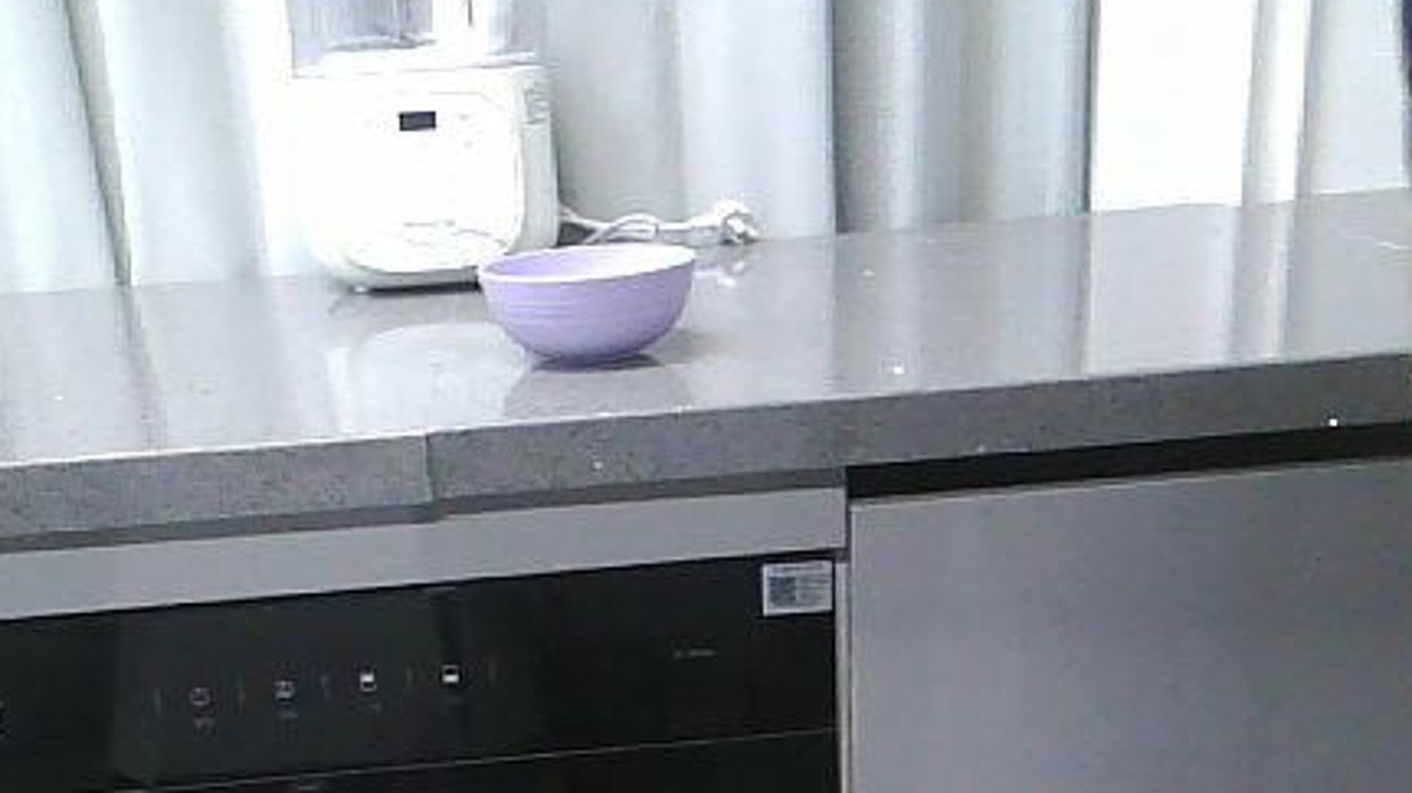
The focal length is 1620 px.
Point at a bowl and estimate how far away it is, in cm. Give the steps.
Pixel: (571, 303)
Edge pixels: (489, 303), (683, 303)
Span in the image = 683 - 489 = 194 px
True span ≈ 11.5 cm
Depth = focal length × true span / span in the image = 1620 × 11.5 / 194 = 96.0 cm
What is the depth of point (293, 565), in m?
0.890
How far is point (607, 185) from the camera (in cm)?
144.3
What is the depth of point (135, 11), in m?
1.368
